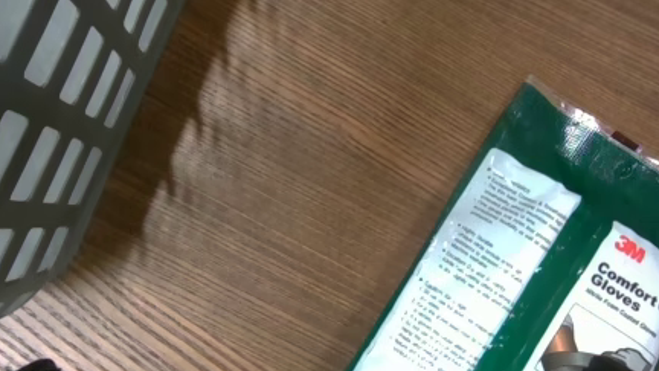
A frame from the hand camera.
the depth at the surface at 328,342 (cm)? -> Roughly 25.2 centimeters from the viewpoint.
What's the as-the-crow-flies distance from the surface at 276,22 to the surface at 514,168 (cm)? -> About 14.8 centimeters, straight-line.
Depth of the surface at 101,324 from the viewer (cm)? -> About 25.1 centimeters.
Where along the depth axis is the surface at 549,208, counting from the camera (cm)? -> Roughly 24.8 centimeters from the viewpoint.
How far off is the surface at 116,220 from whoever took this picture (cm)? -> Its depth is about 25.7 centimeters.
Say the depth of the surface at 307,37. Answer in cm. -> Roughly 27.0 centimeters.
The surface at 514,168 is how far from the camera (cm)? -> 25.6 centimeters or so.
How far does the camera sit from the surface at 276,22 (cm)? -> About 27.1 centimeters.
